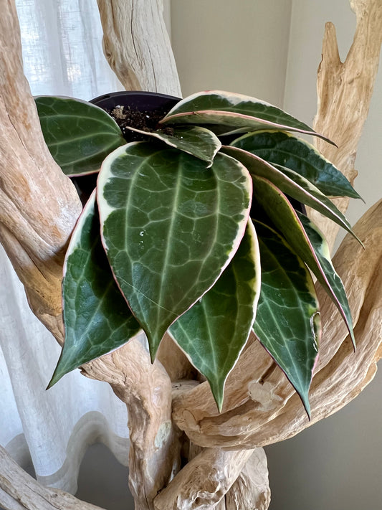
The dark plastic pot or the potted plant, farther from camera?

The dark plastic pot

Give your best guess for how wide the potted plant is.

27.5 centimetres

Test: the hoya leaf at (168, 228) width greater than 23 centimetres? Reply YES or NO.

NO

